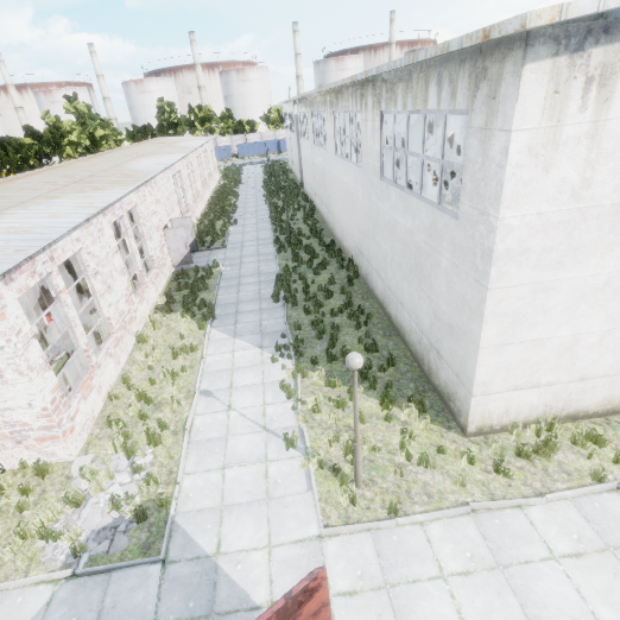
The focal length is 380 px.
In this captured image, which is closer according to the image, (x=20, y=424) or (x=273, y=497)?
(x=273, y=497)

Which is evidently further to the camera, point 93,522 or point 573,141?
point 93,522

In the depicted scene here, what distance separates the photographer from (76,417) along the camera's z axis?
32.3 ft

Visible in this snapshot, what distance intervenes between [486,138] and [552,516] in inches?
282

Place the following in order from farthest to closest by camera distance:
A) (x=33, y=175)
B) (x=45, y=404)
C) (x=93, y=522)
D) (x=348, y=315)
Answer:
(x=33, y=175) → (x=348, y=315) → (x=45, y=404) → (x=93, y=522)

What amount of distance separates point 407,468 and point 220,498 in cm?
422

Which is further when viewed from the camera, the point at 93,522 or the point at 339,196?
the point at 339,196

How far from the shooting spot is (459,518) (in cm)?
754

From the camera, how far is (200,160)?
36.7 metres

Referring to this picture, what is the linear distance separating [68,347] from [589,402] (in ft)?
48.0

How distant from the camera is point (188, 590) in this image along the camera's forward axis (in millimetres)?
6688

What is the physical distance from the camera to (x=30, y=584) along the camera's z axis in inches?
272

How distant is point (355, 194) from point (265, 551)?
13.9 meters

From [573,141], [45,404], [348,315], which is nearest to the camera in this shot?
[573,141]

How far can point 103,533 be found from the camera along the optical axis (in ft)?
25.2

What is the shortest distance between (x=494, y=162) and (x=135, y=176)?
17.6 meters

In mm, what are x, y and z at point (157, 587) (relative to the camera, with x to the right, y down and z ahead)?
(-2758, 4988, 6716)

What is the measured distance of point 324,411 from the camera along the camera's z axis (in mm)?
10398

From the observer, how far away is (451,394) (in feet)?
31.8

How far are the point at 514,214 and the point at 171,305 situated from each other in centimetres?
1438

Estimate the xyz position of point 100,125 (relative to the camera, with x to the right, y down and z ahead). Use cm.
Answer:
(-2793, -2453, 4948)

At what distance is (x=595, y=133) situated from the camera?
630 centimetres

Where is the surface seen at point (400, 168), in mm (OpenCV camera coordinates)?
(8844, -13958, 37799)
